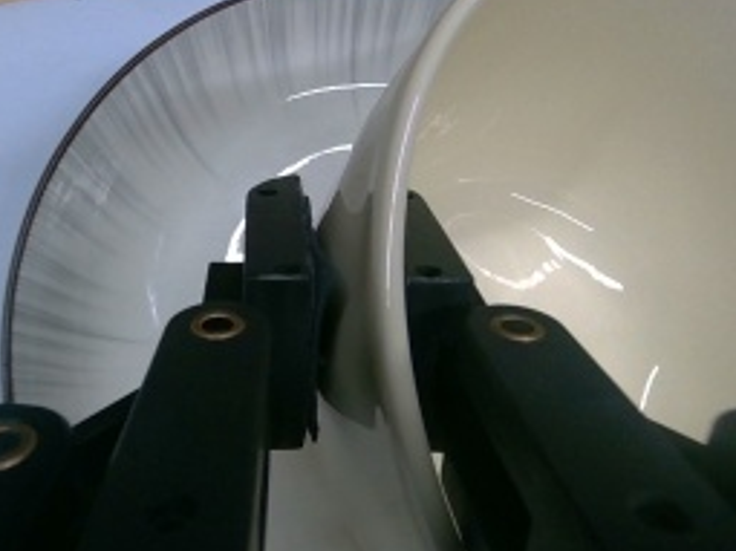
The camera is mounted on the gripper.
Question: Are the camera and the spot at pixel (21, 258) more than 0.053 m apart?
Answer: Yes.

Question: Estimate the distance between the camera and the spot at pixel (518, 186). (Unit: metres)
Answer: The camera sees the spot at pixel (518, 186) at a depth of 0.150 m.

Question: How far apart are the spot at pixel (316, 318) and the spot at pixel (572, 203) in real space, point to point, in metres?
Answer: A string stretched from the spot at pixel (316, 318) to the spot at pixel (572, 203) would measure 0.085 m.

